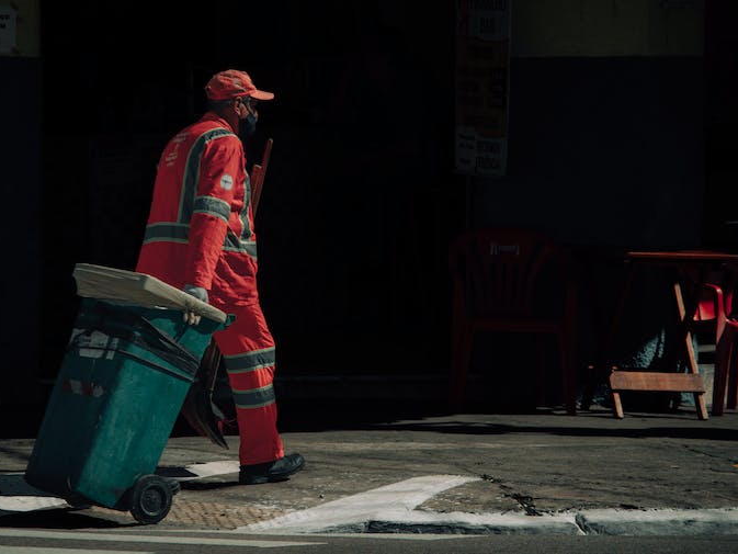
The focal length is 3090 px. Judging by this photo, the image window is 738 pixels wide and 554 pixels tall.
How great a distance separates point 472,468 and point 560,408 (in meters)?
5.06

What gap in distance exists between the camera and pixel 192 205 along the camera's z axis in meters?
14.1

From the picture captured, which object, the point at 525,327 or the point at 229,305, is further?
the point at 525,327

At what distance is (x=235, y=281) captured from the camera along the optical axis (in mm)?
14360

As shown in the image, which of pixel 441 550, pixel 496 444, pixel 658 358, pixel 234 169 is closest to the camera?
pixel 441 550

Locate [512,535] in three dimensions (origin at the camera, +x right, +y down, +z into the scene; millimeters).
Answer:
(586, 1055, 12598)

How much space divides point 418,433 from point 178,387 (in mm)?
5141

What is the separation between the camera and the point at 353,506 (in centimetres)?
1341

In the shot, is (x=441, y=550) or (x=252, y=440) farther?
(x=252, y=440)

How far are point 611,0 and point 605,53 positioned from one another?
0.34m

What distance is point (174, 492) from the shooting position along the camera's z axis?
517 inches

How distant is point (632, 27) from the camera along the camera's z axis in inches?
788

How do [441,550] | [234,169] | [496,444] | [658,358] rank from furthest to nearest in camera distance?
[658,358] → [496,444] → [234,169] → [441,550]

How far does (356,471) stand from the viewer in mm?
15245

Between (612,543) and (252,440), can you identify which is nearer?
(612,543)

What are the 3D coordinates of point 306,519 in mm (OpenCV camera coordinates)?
(-265, 1026, 13079)

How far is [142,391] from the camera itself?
12.7 metres

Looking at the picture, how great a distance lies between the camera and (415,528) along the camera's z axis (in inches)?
499

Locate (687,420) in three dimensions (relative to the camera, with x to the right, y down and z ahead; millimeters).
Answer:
(2012, 909, 19562)

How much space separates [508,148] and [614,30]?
1.05 metres

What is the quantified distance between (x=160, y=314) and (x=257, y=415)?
191 cm

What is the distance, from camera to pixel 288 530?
12834 mm

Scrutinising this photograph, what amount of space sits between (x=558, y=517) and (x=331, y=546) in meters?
1.39
